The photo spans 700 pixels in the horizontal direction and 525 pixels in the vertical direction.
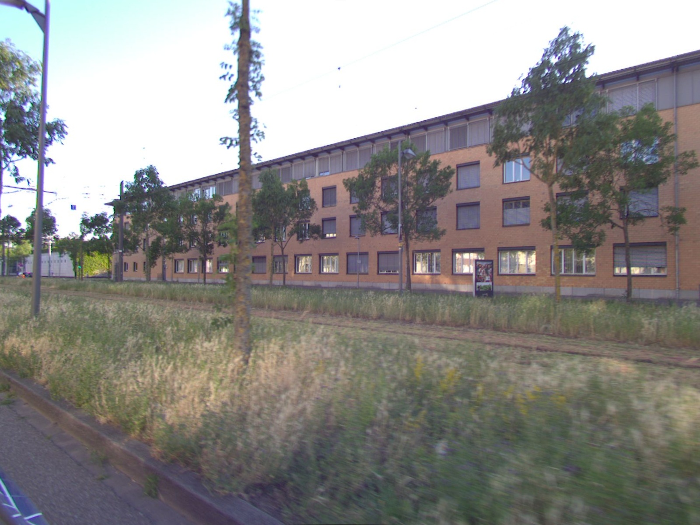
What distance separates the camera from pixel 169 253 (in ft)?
180

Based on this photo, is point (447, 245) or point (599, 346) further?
point (447, 245)

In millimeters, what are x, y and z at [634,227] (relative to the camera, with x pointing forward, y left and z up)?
(23971, -15463, 1875)

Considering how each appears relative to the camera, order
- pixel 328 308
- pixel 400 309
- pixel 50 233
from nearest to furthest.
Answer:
1. pixel 400 309
2. pixel 328 308
3. pixel 50 233

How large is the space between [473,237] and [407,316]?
22494 mm

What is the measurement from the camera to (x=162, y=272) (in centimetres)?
6675

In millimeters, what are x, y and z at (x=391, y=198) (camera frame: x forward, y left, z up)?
(27384, -2611, 3911)

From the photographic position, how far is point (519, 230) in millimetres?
31795

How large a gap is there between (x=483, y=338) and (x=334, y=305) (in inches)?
243

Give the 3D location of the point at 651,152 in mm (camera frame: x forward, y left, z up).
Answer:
(22385, -15315, 5436)

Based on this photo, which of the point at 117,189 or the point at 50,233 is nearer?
the point at 117,189

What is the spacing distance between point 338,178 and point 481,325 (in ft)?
109

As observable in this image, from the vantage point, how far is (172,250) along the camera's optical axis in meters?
54.9

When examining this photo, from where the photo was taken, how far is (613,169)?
21394mm

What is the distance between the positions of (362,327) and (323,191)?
110ft

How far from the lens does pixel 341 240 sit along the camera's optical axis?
43.0m

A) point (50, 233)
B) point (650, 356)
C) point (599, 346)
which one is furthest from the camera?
point (50, 233)

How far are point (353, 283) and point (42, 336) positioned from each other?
34980 mm

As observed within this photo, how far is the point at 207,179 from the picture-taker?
5859cm

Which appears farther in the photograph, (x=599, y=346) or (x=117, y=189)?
(x=117, y=189)

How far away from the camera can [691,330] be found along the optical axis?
9029mm

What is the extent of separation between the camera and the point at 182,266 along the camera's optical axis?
63112 millimetres

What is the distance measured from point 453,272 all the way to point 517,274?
4.96 metres
